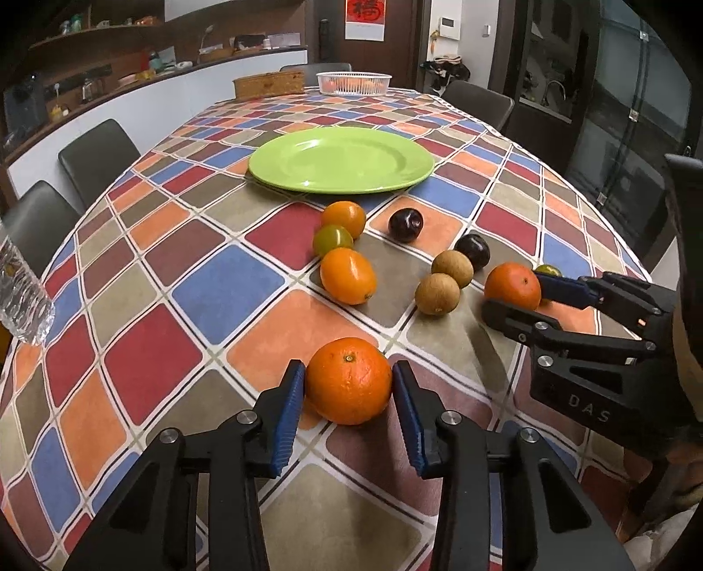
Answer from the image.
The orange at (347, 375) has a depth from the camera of 103mm.
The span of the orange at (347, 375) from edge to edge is 37mm.
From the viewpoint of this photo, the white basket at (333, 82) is 671mm away.
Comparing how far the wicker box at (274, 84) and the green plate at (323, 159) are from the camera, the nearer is the green plate.
